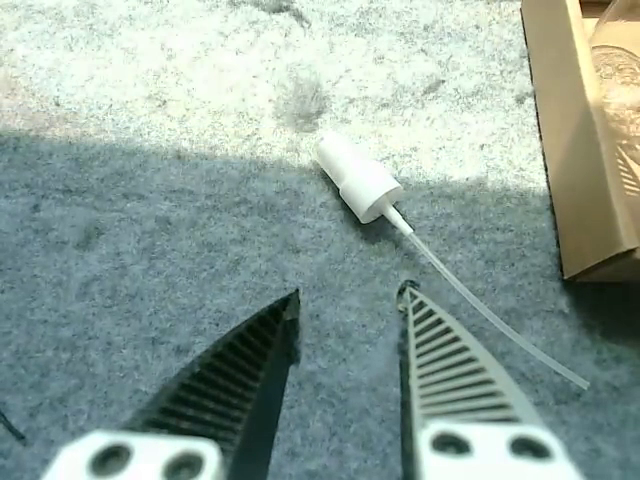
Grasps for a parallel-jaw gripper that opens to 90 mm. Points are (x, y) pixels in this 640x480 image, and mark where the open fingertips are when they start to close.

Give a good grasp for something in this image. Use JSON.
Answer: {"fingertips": [[351, 254], [428, 193]]}

